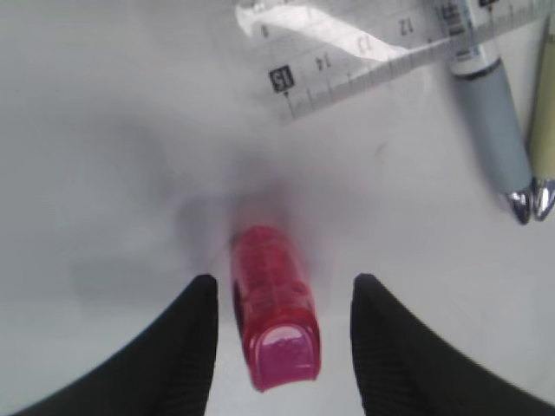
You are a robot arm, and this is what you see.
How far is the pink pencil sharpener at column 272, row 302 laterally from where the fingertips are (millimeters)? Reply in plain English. For the pink pencil sharpener at column 272, row 302: 3 millimetres to the left.
